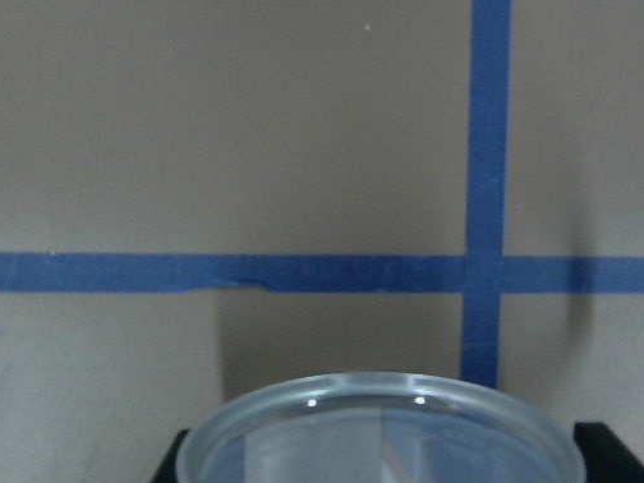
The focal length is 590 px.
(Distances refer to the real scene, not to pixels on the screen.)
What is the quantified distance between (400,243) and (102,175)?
2.99 inches

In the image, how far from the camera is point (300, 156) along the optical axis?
0.148 meters

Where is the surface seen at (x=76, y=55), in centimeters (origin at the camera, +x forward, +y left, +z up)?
(14.3, 5.9, 4.4)

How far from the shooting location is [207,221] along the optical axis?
0.150 m

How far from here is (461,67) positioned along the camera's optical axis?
146mm

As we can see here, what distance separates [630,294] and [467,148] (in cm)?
6.1

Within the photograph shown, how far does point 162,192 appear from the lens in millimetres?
148

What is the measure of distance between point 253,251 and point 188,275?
0.018m

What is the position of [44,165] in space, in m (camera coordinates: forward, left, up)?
(0.146, 0.067, 0.019)

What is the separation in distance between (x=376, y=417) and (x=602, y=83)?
103 mm

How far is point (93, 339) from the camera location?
0.155 m

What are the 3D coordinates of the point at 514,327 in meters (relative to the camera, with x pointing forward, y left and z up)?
(0.159, -0.052, -0.023)

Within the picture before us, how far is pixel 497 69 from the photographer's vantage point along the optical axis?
0.147m

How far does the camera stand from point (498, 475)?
148 mm

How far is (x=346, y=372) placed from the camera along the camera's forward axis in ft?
0.513

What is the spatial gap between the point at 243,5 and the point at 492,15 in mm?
61

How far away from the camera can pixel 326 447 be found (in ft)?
0.496

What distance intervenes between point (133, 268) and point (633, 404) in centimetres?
13.9
